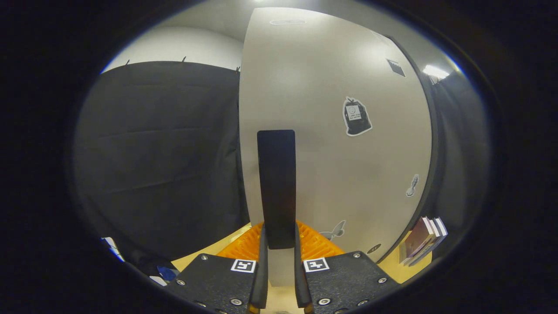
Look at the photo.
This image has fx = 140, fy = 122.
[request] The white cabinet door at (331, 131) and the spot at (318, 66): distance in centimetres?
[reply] 9.9 cm
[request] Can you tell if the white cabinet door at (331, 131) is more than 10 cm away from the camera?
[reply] yes
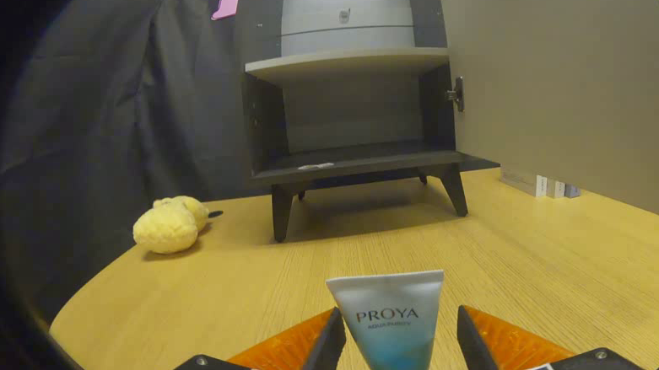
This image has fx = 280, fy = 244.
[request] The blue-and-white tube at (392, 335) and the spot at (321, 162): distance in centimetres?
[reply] 37.0 cm
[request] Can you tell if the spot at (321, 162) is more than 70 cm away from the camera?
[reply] no
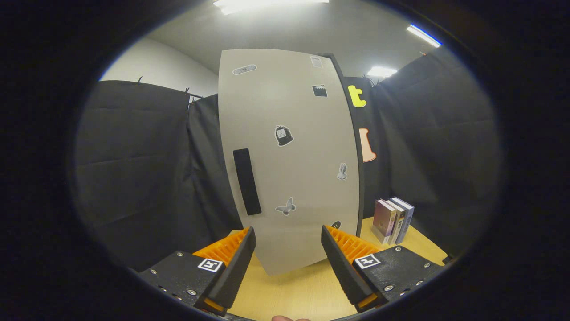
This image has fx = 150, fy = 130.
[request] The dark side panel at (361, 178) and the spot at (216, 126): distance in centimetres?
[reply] 112.8 cm
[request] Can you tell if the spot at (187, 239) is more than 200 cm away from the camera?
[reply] no
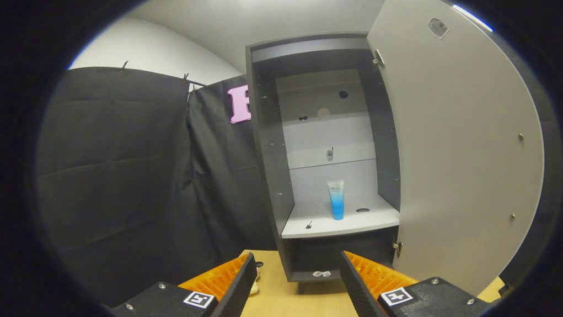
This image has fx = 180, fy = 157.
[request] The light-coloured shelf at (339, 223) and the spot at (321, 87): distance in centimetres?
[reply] 59.0 cm
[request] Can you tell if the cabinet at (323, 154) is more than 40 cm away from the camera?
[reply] yes
